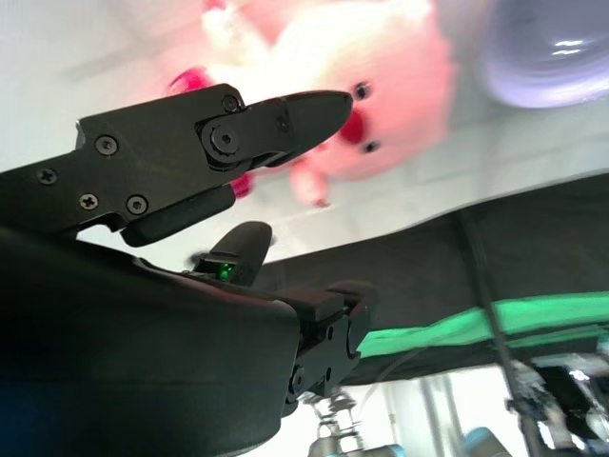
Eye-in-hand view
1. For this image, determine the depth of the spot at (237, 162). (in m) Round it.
Estimated at 0.09 meters.
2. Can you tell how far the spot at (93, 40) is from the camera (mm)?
Maybe 249 millimeters.
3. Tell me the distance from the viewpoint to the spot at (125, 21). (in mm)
Close to 242 millimeters.
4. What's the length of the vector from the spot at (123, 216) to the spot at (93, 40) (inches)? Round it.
roughly 10 inches
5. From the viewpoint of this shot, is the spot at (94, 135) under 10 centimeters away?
Yep
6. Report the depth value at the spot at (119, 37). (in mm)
250 millimeters, roughly.
